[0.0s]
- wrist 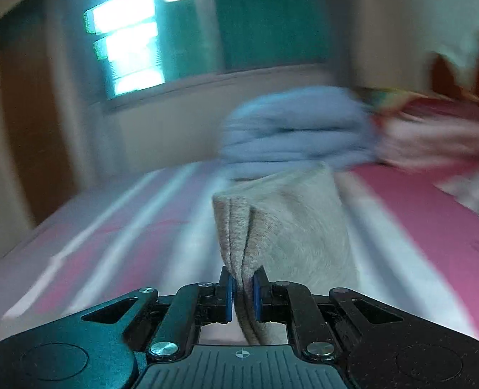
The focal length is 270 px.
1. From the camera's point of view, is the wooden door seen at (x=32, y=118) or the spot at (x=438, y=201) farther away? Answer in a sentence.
My answer is the wooden door seen at (x=32, y=118).
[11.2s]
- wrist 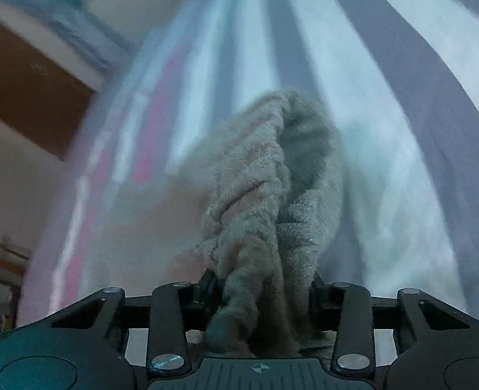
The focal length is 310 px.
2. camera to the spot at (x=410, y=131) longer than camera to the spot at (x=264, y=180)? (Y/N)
Y
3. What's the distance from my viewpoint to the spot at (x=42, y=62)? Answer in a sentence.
I'd say 1709 mm.
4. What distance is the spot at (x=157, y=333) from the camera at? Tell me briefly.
Roughly 69 mm.
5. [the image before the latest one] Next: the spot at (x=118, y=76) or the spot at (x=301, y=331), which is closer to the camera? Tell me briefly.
Looks like the spot at (x=301, y=331).
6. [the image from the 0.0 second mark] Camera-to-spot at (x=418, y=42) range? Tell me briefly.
1114 mm, roughly.
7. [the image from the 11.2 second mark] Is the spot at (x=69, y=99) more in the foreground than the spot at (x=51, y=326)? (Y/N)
N
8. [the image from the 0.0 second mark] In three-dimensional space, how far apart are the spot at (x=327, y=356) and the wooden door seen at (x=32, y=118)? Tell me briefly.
Just about 2625 mm.
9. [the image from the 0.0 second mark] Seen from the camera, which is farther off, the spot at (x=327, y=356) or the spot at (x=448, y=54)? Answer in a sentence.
That's the spot at (x=448, y=54).
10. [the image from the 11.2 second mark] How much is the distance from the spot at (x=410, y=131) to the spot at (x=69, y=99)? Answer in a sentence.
It's about 2315 mm.
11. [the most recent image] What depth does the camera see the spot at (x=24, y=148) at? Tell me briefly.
Roughly 2325 mm from the viewpoint.
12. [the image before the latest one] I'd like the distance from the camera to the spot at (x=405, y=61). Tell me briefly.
Looks like 1351 mm.
